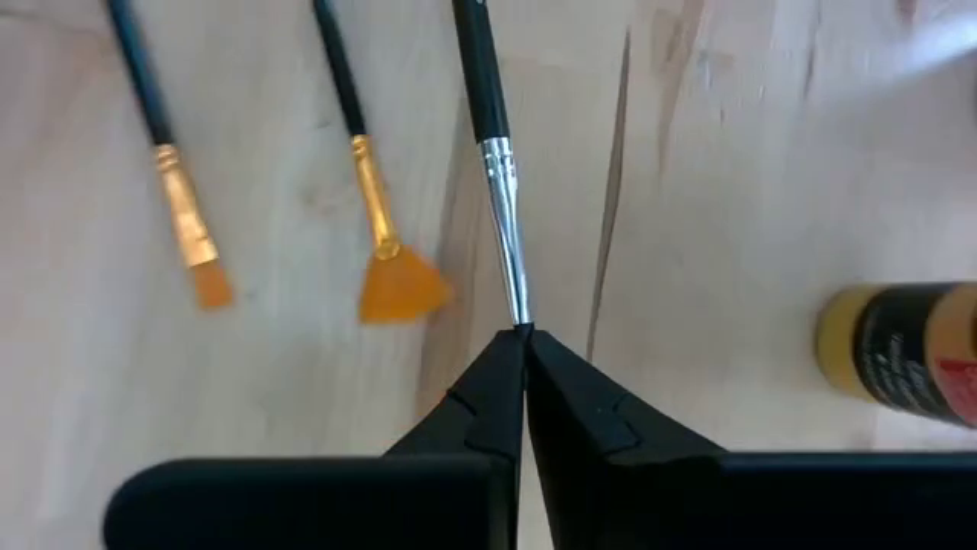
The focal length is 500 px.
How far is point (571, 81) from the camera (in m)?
0.138
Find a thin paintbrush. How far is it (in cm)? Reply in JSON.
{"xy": [199, 246], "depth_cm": 12.5}
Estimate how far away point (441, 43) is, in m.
0.135
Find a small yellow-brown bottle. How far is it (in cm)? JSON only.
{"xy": [896, 358], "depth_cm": 11.6}
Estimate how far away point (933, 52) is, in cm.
14.9
